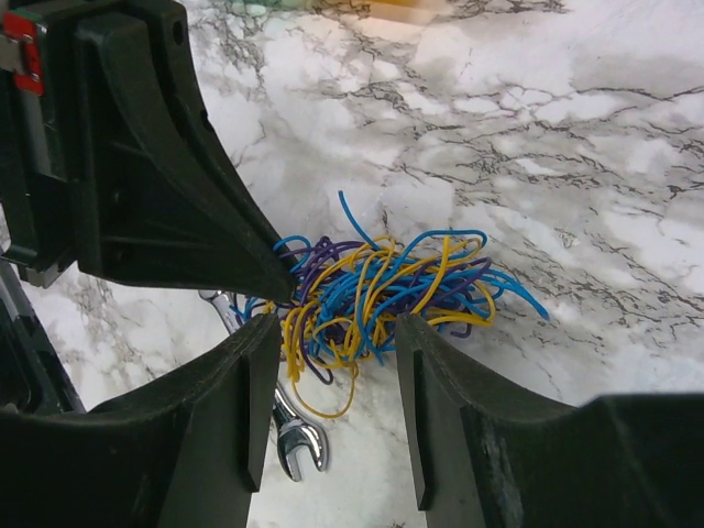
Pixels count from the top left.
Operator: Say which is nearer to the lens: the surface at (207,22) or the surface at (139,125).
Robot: The surface at (139,125)
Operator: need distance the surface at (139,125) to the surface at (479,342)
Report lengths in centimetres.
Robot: About 15.8 centimeters
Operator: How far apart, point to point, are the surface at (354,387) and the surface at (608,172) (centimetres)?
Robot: About 15.3 centimeters
